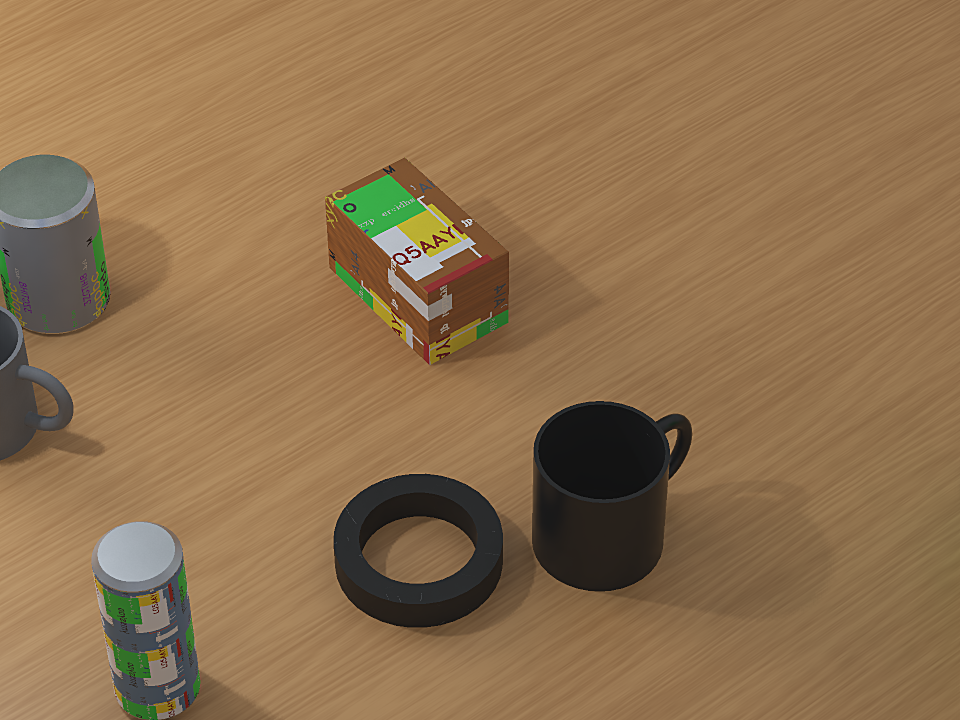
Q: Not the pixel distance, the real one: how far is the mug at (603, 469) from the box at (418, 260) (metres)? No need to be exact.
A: Looks like 0.2 meters.
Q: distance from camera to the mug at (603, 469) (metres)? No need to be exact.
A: Depth: 1.7 meters.
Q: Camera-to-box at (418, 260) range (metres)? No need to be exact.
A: About 1.7 meters.
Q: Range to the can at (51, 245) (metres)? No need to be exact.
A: Roughly 1.7 meters.
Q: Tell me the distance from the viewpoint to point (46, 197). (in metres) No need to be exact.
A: Somewhere near 1.7 meters.
